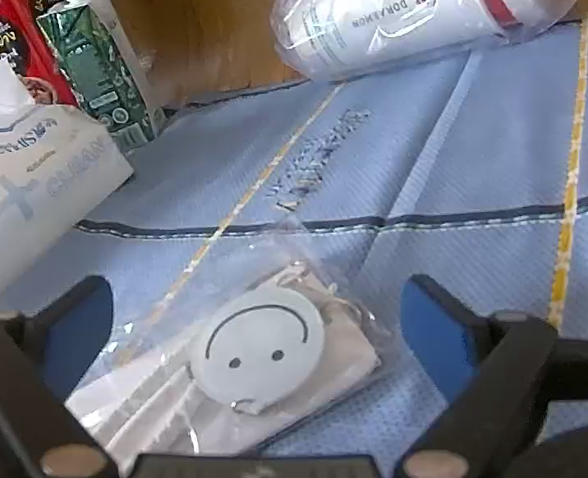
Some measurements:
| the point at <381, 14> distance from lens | 0.313 meters |
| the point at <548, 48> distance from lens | 0.278 meters |
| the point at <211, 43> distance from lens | 0.488 meters |
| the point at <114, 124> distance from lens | 0.417 meters |
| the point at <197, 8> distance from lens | 0.473 meters |
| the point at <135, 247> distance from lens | 0.295 meters |
